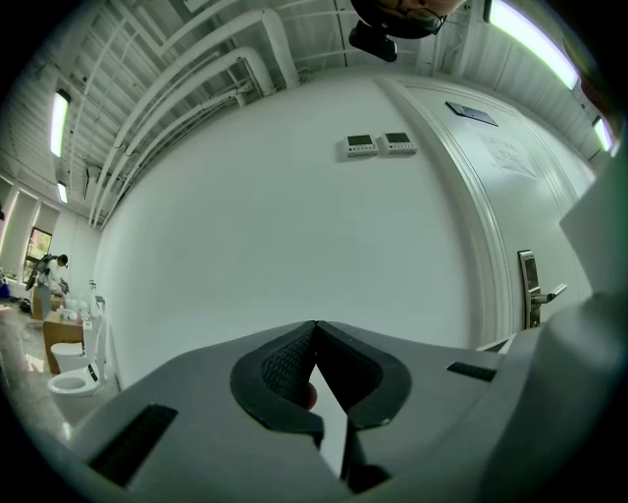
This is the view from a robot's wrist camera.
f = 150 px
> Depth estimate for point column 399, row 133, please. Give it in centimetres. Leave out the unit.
33.1
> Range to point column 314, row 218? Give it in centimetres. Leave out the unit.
32.3
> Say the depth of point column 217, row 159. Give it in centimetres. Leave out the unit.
52.4
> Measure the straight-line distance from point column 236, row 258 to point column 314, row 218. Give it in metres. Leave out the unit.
0.214
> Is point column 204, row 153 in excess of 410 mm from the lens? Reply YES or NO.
YES.
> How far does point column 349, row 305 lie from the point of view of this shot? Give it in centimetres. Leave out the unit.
25.9
